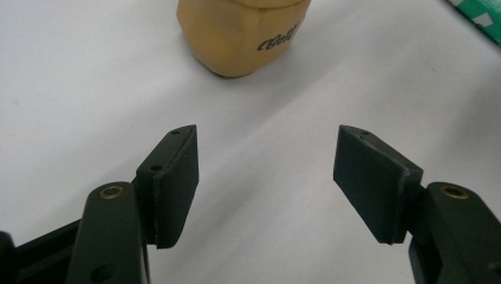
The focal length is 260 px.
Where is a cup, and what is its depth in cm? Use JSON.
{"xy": [242, 32], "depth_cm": 13.8}
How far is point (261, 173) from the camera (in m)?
0.16
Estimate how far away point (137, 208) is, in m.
0.07
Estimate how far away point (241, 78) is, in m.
0.18
